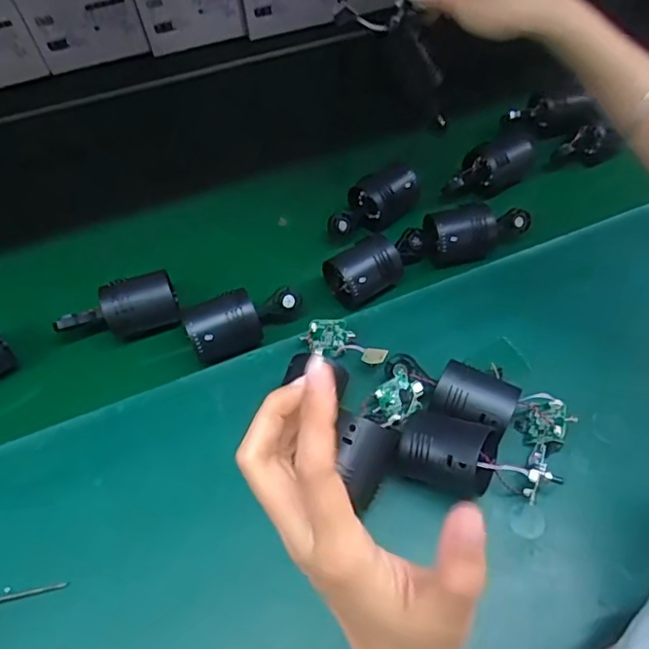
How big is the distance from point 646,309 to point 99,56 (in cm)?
86.0

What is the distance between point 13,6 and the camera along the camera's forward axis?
2.631ft

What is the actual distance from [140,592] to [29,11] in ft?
2.605

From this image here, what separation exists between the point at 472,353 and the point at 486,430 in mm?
164

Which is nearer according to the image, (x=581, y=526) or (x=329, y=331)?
(x=581, y=526)

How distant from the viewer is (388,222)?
0.656m

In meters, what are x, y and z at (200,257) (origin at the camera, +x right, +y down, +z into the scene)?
(-0.162, -0.088, 0.746)

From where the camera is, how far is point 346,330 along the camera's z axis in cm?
53.9

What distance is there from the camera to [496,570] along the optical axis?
42.7 centimetres

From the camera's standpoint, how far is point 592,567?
1.395 ft

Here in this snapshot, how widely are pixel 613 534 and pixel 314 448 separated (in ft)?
1.185

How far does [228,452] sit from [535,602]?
28.0cm

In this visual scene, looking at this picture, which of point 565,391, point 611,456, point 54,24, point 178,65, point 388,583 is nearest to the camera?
point 388,583

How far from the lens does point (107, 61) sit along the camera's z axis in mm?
902

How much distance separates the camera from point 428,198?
656mm

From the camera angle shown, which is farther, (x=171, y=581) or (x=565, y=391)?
(x=565, y=391)

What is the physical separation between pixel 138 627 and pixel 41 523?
118 mm

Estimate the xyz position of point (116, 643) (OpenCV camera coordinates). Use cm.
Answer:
(-16.6, 25.5, 45.1)

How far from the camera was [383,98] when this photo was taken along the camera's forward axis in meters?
1.037

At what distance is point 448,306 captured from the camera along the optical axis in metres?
0.590

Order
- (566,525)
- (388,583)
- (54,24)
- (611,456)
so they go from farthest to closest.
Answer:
(54,24)
(611,456)
(566,525)
(388,583)

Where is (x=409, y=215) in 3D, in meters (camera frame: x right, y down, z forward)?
(0.103, -0.131, 0.669)
